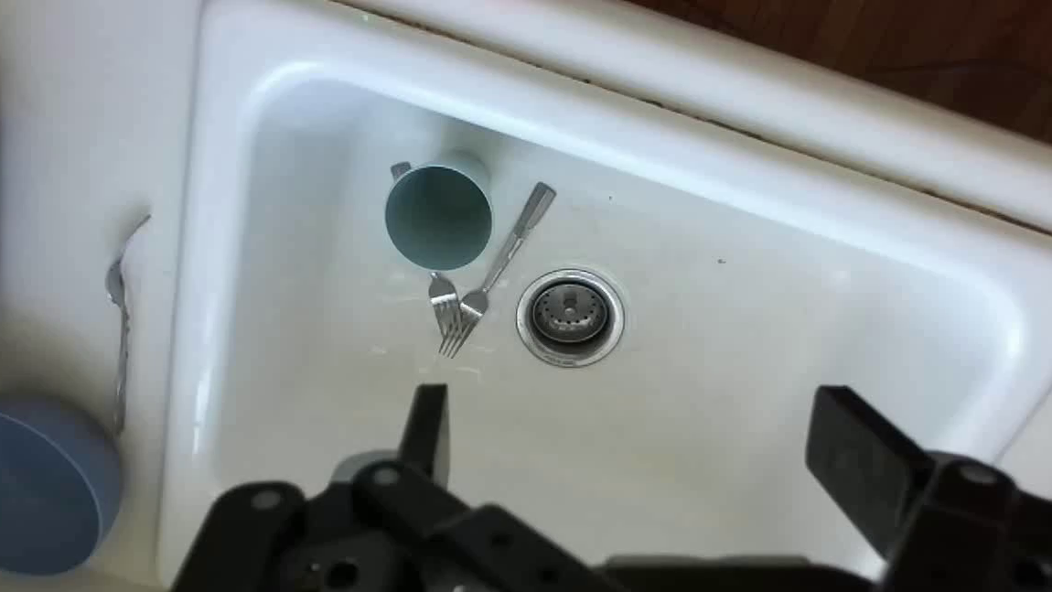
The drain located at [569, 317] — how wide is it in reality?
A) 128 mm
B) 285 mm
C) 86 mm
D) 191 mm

C

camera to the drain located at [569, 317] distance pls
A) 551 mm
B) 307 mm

A

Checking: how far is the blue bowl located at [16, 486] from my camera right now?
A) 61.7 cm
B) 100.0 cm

A

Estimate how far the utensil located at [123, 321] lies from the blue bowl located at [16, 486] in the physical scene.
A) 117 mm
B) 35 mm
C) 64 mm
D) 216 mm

D

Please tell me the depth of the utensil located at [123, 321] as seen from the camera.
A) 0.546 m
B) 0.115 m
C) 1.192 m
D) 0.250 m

A

